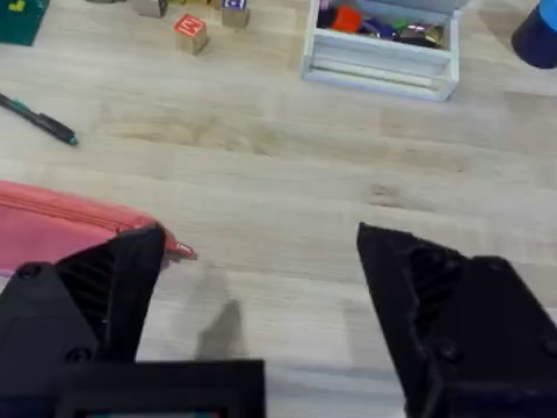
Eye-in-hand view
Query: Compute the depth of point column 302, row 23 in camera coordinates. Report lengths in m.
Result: approximately 0.562 metres
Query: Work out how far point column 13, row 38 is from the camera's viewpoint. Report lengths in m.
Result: approximately 0.505 metres
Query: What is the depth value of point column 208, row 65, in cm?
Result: approximately 52.3 centimetres
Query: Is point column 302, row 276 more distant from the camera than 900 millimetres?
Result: no
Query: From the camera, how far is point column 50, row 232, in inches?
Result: approximately 13.7 inches
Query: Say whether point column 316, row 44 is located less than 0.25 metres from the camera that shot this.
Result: no
